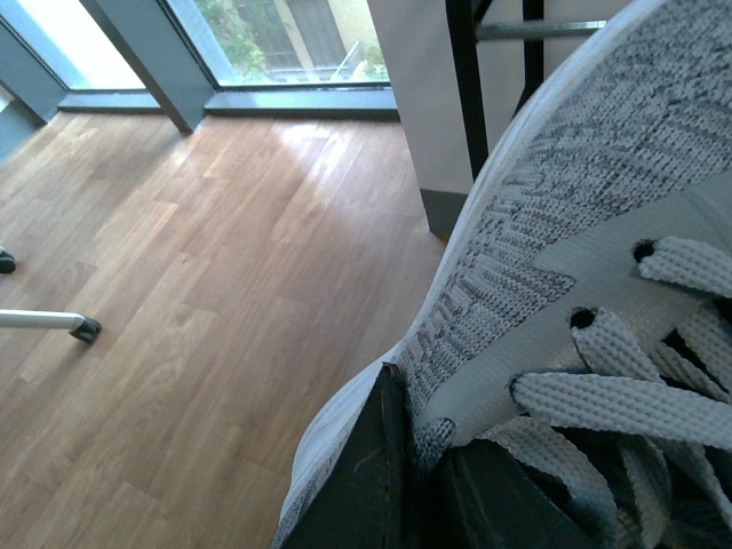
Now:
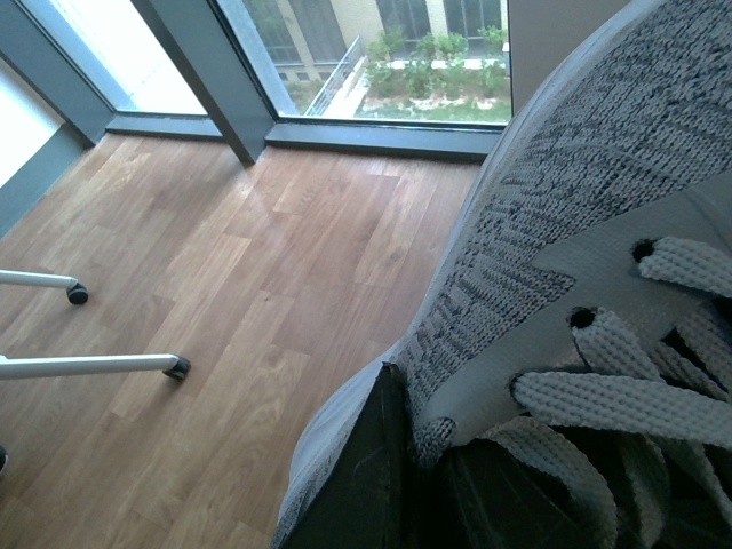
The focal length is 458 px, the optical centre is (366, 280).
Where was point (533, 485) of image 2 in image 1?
on the gripper
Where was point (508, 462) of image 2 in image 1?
on the gripper
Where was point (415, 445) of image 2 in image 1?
on the gripper
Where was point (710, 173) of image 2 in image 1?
on the gripper
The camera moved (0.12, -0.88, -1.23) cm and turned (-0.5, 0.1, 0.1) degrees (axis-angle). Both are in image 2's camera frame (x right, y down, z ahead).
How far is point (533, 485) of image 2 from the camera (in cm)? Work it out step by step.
In image 1: it moves with the camera, so can't triangulate
Depth ≈ 6.6 cm
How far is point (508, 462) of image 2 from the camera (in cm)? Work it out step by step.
In image 1: it moves with the camera, so can't triangulate
Depth ≈ 6.9 cm
